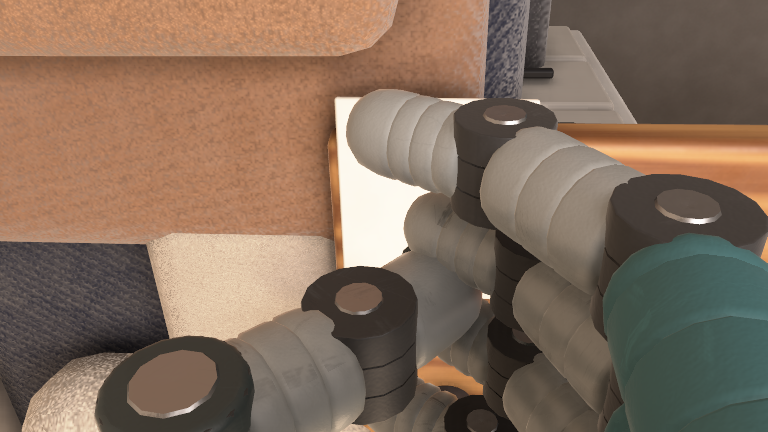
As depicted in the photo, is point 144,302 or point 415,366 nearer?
point 415,366

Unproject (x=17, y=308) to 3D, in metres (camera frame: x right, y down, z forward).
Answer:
(-0.508, 0.128, 0.930)

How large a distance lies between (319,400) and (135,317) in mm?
890

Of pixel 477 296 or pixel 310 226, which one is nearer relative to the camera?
pixel 477 296

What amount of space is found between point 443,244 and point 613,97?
90.1 centimetres

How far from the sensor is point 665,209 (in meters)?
0.08

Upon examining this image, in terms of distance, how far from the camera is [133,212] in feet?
2.34

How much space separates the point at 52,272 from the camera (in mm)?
892

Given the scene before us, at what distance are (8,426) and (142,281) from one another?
1.274 ft

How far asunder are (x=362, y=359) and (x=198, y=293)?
68.8 centimetres

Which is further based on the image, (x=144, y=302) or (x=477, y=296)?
(x=144, y=302)

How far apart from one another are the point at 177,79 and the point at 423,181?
0.57m

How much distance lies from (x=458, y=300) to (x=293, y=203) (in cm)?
57.8

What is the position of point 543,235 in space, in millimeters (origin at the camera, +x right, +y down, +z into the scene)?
(21, 3, 90)

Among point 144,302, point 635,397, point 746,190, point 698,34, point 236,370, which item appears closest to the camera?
point 635,397

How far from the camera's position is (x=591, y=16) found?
1.28 metres

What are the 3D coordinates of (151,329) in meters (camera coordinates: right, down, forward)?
(-0.323, 0.158, 0.934)

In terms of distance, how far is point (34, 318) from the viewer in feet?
3.08

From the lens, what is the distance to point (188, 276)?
753 millimetres

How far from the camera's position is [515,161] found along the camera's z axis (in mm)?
95

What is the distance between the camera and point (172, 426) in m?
0.09

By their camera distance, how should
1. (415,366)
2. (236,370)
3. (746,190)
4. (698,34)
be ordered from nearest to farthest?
(236,370), (415,366), (746,190), (698,34)

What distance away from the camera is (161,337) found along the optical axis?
941 millimetres
